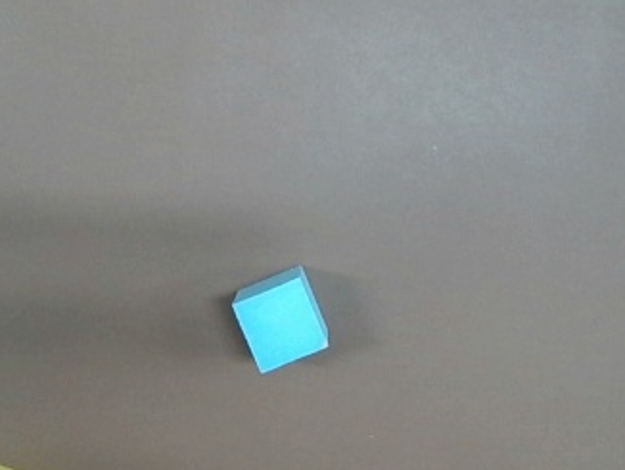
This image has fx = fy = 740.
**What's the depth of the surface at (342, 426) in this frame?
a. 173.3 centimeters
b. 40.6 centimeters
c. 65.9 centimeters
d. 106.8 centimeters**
c. 65.9 centimeters

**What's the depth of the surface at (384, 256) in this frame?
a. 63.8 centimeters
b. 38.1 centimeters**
a. 63.8 centimeters

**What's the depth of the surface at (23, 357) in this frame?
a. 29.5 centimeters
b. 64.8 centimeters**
b. 64.8 centimeters

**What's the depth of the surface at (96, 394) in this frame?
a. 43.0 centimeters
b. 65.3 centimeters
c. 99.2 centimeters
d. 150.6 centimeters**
b. 65.3 centimeters

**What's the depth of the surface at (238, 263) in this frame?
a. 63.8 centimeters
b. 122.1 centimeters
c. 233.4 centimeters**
a. 63.8 centimeters

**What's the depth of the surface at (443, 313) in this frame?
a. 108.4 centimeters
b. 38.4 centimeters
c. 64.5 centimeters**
c. 64.5 centimeters

